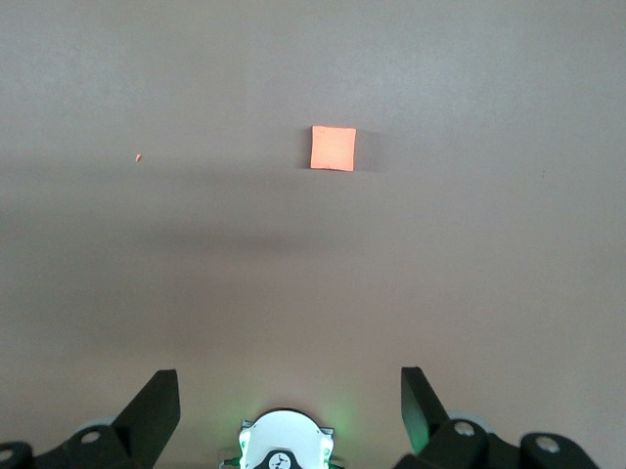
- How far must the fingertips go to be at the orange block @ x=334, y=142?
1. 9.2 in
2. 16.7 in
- 2.
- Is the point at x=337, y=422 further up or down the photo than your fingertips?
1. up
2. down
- 2.
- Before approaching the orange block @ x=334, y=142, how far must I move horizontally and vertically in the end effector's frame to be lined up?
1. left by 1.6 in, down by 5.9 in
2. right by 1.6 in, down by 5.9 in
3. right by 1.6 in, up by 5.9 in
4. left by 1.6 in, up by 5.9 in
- 3.
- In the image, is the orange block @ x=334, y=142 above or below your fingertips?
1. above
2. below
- 1.
